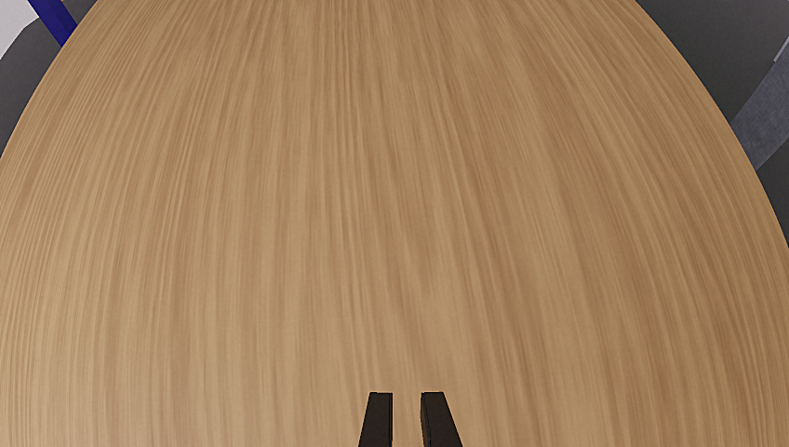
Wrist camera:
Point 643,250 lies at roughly 203 millimetres from the camera.
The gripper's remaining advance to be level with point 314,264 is 100 millimetres.
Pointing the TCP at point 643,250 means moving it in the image up.
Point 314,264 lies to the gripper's left.
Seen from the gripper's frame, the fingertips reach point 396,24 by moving 1 millimetre to the left, 235 millimetres up and 209 millimetres forward.
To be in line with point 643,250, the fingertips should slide 153 millimetres to the right.
